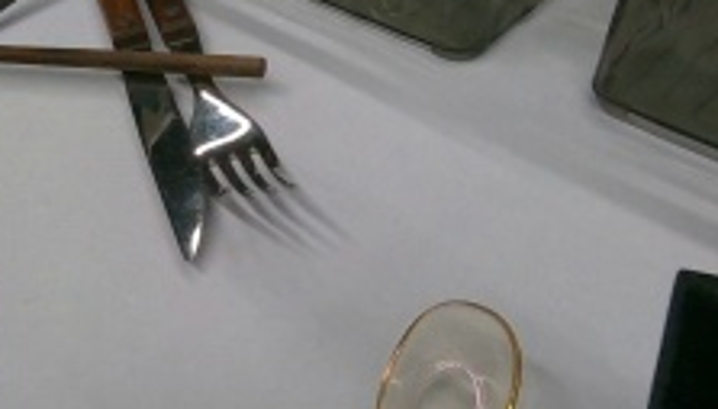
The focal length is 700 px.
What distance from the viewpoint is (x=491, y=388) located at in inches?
6.23

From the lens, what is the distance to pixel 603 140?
213 millimetres

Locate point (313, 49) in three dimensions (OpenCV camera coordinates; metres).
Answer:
(-0.017, -0.054, 0.248)

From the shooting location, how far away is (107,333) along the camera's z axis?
16.7cm

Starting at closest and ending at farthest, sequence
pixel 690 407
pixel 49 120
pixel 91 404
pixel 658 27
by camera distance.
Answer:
pixel 690 407 < pixel 91 404 < pixel 658 27 < pixel 49 120

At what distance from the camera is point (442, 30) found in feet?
0.78

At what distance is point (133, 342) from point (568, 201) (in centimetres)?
12.0

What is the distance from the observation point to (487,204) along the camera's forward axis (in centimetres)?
19.7

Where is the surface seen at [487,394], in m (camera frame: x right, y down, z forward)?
(0.027, 0.042, 0.157)

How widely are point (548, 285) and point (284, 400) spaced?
7.0cm

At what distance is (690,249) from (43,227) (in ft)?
0.56

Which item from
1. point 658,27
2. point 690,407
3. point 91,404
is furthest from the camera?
point 658,27

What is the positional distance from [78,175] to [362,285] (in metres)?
0.10

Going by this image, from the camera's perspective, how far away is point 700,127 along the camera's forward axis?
0.21 meters

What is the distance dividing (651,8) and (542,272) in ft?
0.25

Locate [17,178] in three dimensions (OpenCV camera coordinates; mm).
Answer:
(-107, -8, 206)

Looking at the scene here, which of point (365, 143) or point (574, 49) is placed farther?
point (574, 49)

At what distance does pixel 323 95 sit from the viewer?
9.05 inches

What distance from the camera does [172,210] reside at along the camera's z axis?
19.0cm

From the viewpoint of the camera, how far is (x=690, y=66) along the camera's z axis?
0.654 ft

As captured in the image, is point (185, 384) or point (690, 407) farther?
point (185, 384)

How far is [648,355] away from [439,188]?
0.219ft

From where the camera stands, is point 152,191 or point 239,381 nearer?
point 239,381
